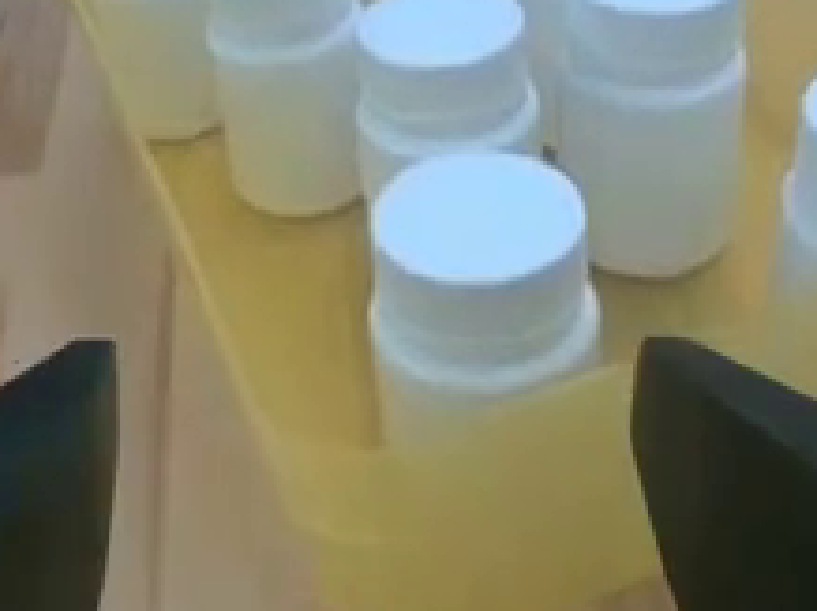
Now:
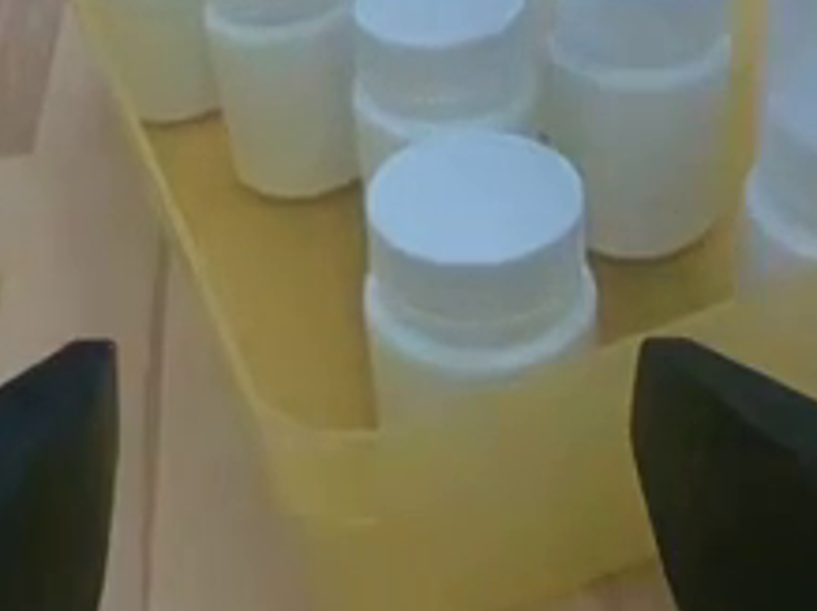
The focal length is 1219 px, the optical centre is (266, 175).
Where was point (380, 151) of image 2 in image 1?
[384, 170]
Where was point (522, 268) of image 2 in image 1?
[526, 286]
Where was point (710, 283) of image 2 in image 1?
[714, 299]
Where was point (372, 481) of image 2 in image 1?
[379, 499]
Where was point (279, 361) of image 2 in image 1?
[285, 378]
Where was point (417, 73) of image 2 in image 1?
[422, 91]
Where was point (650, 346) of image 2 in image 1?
on the gripper
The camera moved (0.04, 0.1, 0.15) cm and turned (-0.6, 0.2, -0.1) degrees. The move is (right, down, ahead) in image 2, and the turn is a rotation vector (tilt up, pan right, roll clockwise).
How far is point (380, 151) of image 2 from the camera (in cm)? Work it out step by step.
Match in image 1: (384, 170)
Lens distortion: small
Without the rotation = (384, 170) rotated by (0.6, -0.2, 0.1) degrees = (380, 157)
Parallax in y = 157 - 151 = 6 px, too small to triangulate
Depth by eye ≈ 26.2 cm
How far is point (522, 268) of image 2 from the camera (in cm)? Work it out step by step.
Match in image 1: (526, 286)
Lens distortion: small
Without the rotation = (526, 286) rotated by (0.6, -0.2, 0.1) degrees = (521, 274)
Parallax in y = 274 - 268 = 6 px, too small to triangulate
Depth by eye ≈ 18.9 cm
